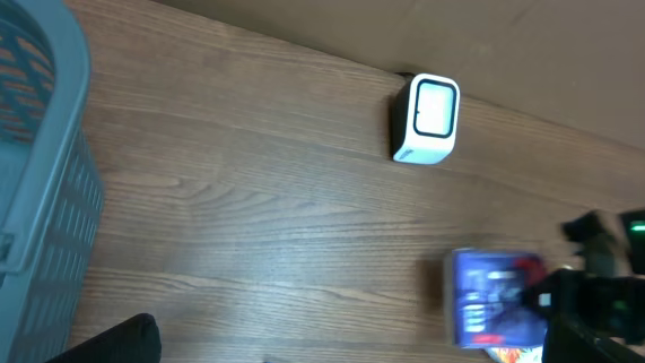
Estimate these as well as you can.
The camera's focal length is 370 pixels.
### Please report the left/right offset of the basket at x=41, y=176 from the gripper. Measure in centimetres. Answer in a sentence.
The lateral offset of the basket at x=41, y=176 from the gripper fingertips is 16.8 cm left.

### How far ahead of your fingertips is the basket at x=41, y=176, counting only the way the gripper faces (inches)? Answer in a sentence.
In the gripper's forward direction, the gap from the tips to the basket at x=41, y=176 measures 4.6 in.

